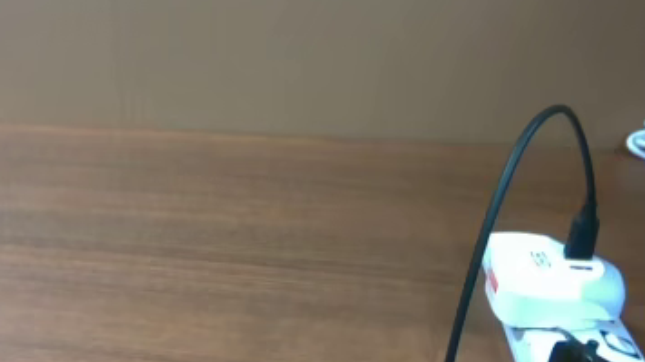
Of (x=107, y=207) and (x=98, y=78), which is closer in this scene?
(x=107, y=207)

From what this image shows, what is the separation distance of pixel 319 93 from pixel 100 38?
0.237 m

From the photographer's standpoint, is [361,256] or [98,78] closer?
[361,256]

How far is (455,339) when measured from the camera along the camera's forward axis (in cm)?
34.4

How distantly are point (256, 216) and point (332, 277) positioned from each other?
0.322 feet

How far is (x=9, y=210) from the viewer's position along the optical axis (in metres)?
0.475

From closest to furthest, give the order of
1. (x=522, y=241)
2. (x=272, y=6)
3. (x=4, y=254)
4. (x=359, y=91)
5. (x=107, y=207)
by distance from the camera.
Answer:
(x=522, y=241) < (x=4, y=254) < (x=107, y=207) < (x=272, y=6) < (x=359, y=91)

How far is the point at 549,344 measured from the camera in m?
0.340

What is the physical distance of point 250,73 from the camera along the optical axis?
0.609 m

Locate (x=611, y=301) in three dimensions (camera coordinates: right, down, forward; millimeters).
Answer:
(158, 66, 345)

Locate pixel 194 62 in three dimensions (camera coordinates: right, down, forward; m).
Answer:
(-0.135, -0.125, 0.603)

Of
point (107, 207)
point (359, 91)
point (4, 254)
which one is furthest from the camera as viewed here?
point (359, 91)

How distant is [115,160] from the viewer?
567mm

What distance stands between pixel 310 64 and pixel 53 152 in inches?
10.97

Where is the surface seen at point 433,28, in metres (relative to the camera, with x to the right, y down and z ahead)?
(0.109, -0.152, 0.587)

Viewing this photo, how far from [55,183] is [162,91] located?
15.8cm

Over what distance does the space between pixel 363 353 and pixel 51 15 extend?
0.465m

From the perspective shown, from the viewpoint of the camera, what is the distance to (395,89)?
619 mm

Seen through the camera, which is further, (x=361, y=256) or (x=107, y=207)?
(x=107, y=207)

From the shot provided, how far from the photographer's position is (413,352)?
0.365m

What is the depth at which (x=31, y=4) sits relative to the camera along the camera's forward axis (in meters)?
0.572

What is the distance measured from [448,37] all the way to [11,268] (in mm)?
445

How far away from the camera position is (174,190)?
0.519 metres
